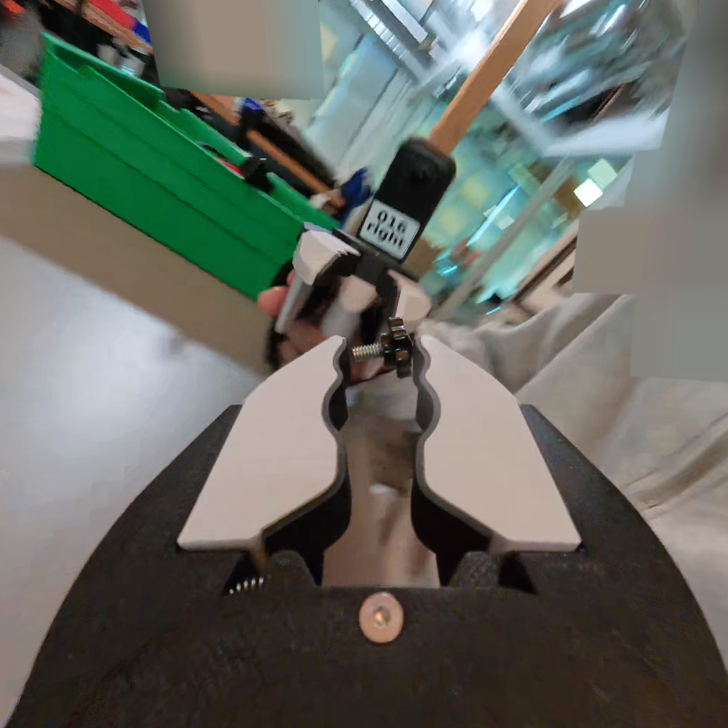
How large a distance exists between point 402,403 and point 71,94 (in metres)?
0.391

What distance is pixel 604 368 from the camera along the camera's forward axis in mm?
285

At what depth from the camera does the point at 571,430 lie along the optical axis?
27.9cm

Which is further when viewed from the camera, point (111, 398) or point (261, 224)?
point (261, 224)

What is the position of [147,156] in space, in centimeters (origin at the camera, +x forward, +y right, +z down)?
(34.7, -19.2, -18.5)

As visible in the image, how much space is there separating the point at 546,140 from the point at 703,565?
15.777 ft

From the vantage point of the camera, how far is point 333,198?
5.300ft

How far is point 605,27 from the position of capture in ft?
6.854

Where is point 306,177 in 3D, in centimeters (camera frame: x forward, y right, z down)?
(156.5, -23.2, -77.1)

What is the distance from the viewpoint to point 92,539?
0.486 ft

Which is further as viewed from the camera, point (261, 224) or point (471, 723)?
point (261, 224)

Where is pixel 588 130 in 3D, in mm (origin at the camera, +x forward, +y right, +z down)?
(3394, 2143, -2207)

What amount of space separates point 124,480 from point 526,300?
86.8 cm

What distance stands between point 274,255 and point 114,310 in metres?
0.168

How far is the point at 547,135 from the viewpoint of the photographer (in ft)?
12.611

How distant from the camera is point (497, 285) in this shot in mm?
4760

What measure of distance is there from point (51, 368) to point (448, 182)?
0.853ft

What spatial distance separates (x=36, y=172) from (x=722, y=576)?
560mm

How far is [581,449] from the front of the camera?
0.878 ft

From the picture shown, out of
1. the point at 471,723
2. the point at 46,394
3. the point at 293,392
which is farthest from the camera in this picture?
the point at 46,394

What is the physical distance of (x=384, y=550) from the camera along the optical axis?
0.237 m

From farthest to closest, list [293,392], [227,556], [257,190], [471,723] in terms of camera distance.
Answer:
1. [257,190]
2. [293,392]
3. [227,556]
4. [471,723]

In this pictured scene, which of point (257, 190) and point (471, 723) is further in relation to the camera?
point (257, 190)
